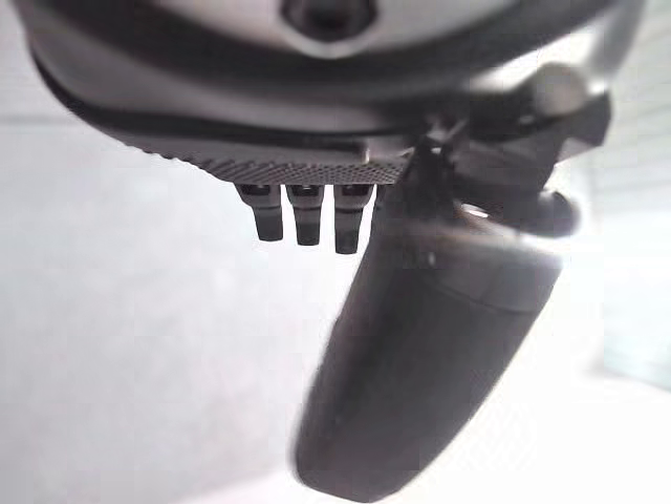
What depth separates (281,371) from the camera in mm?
631

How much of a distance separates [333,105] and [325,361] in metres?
0.054

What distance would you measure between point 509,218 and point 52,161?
0.649 metres

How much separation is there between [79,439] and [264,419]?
0.968 feet

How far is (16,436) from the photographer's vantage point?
464 millimetres

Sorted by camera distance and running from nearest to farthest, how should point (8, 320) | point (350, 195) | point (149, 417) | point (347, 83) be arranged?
point (347, 83) < point (350, 195) < point (8, 320) < point (149, 417)

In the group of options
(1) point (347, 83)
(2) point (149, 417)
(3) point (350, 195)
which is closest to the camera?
(1) point (347, 83)

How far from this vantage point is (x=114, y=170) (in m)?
0.514

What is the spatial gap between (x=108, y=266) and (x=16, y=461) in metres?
0.322

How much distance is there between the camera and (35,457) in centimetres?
47.6

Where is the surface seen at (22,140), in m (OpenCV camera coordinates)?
(-0.468, -0.187, 0.461)

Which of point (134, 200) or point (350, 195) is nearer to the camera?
point (350, 195)

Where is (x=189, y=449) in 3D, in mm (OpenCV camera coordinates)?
(-262, 328, 562)

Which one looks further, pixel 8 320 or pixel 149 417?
pixel 149 417

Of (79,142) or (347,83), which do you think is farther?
(79,142)

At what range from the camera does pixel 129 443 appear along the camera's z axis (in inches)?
20.58

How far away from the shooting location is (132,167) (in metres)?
0.524

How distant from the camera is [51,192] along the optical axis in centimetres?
47.7

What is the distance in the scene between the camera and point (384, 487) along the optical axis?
0.072 metres

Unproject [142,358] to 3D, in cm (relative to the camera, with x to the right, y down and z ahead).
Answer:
(-32.4, 15.5, 52.5)

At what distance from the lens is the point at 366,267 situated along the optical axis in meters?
0.061

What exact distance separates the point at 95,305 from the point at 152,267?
0.321 ft
